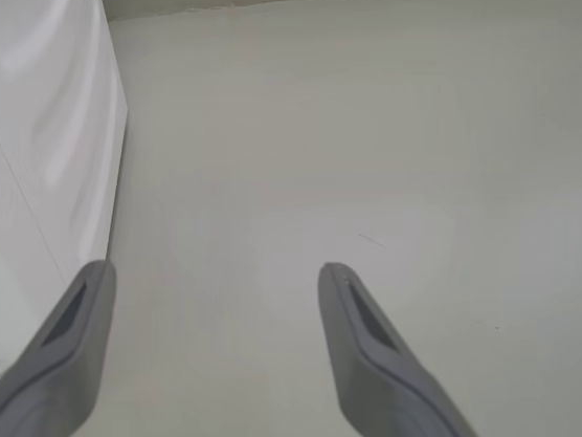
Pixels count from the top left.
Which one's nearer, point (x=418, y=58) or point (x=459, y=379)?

point (x=459, y=379)

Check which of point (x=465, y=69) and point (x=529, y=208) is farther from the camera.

point (x=465, y=69)

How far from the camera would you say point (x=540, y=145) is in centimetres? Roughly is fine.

69cm

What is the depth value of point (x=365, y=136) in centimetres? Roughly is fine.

70cm

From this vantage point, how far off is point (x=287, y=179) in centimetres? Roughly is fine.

64cm

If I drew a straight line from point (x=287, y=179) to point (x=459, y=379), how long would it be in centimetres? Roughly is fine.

30cm

